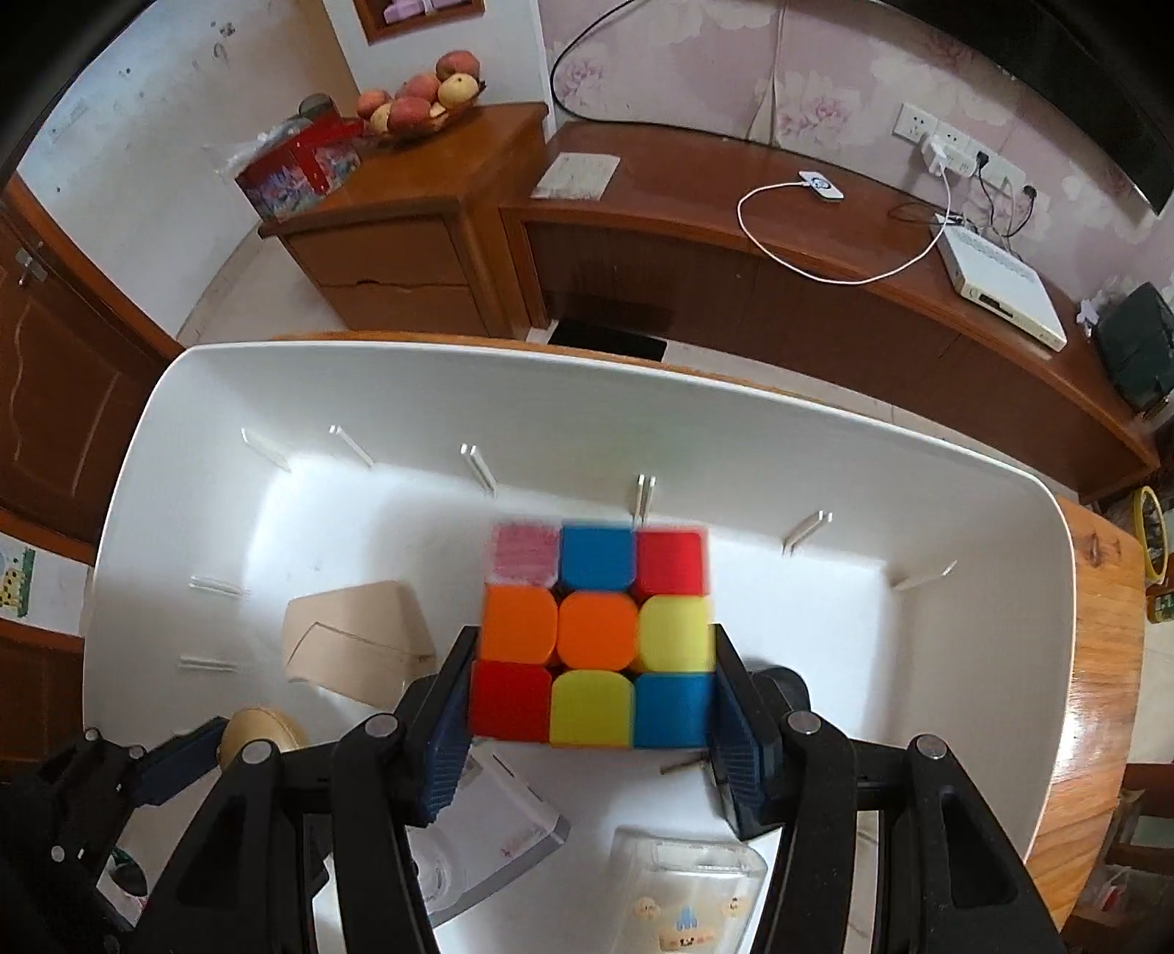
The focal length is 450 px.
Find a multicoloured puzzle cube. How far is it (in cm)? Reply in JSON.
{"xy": [594, 635], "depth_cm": 10.3}
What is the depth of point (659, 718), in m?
0.095
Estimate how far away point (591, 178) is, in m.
0.636
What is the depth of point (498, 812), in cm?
12.1
